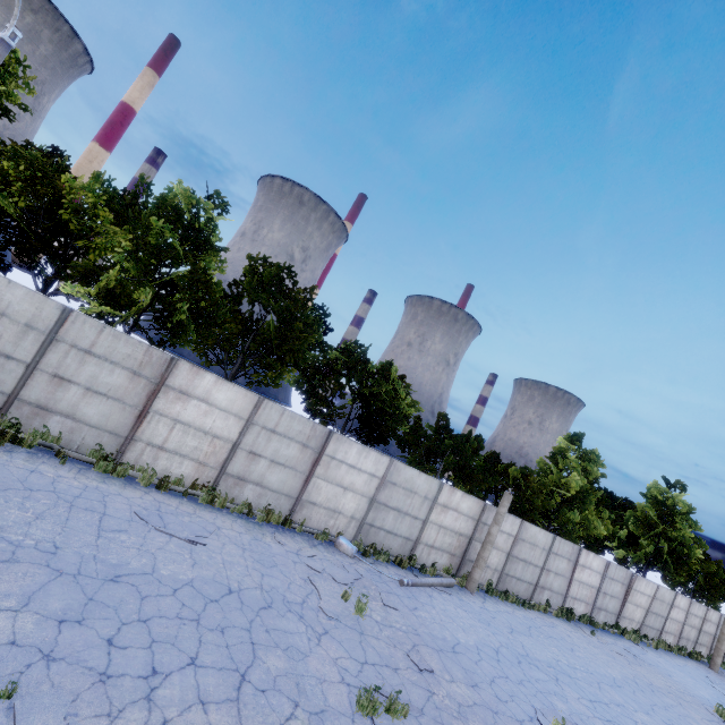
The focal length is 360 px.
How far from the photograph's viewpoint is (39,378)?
1015 centimetres

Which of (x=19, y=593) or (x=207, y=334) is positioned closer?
(x=19, y=593)

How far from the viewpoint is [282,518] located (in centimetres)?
1342

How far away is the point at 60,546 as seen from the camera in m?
6.76

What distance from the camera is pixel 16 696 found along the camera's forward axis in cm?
417

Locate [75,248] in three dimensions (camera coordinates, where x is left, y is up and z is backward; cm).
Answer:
(1092, 433, -1378)

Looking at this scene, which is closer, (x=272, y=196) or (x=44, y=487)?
(x=44, y=487)

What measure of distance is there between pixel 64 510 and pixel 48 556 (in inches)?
68.2

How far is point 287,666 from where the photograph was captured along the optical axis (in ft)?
21.7

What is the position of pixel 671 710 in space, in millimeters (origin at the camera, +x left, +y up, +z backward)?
(-11882, -13408, -13953)

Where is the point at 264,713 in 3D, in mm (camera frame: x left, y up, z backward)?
(1485, -5312, -5492)

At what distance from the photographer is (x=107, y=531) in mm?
7840

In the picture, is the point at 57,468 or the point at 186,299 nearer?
the point at 57,468

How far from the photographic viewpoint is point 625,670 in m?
16.1

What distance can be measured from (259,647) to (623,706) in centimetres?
1354

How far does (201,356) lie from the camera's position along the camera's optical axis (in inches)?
638

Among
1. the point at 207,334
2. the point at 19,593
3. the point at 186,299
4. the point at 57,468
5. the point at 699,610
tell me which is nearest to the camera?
the point at 19,593

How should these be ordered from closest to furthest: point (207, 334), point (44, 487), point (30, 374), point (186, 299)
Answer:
point (44, 487) → point (30, 374) → point (186, 299) → point (207, 334)

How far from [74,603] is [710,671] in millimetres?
38825

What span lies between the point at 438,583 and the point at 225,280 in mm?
72379

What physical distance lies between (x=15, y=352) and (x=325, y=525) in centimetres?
1124

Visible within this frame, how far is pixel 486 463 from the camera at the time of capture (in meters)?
22.3

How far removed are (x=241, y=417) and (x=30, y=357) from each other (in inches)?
235
